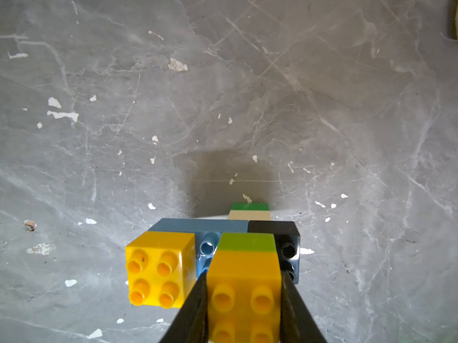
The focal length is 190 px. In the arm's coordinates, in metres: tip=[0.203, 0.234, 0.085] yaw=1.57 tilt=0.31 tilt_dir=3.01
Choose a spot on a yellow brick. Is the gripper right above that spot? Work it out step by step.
Yellow brick: at (160, 255)
Spot straight below the gripper: (242, 281)
Gap right in the picture ≈ -0.041 m
Gap up in the picture ≈ 0.011 m
Picture right, in the arm's axes = (cos(yaw), sin(yaw)) = (cos(1.57), sin(1.57)) = (0.001, 1.000)
Picture up, in the arm's axes = (-sin(yaw), cos(yaw)) = (-1.000, 0.001)
Move = gap right · picture right + gap up · picture up = -0.041 · (0.001, 1.000) + 0.011 · (-1.000, 0.001) = (-0.011, -0.041) m
Goal = tip + move = (0.203, 0.234) + (-0.011, -0.041) = (0.192, 0.193) m
Distance to move = √((-0.011)² + (-0.041)²) = 0.042 m
Lined up (within 0.02 m)? 0.042 ≥ 0.02, so no
